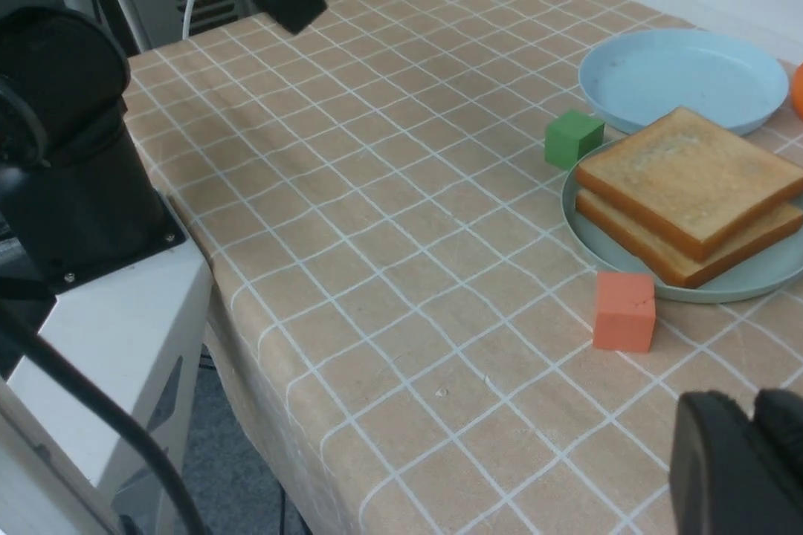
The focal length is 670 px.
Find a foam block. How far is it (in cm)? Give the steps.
Pixel: (624, 322)
Edge pixels: (622, 350), (628, 273)
Size in pixels = sqrt((628 - 622)^2 + (350 - 273)^2) = 77 px
True size: about 4.8 cm
Distance = focal length * true size / size in pixels = 670 * 4.8 / 77 = 41.8 cm
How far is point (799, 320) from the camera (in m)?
0.435
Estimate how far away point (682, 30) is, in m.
0.680
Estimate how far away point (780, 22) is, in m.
0.702
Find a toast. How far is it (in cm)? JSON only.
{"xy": [683, 175], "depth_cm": 47.6}
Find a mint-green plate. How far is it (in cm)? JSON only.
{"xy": [783, 262], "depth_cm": 46.8}
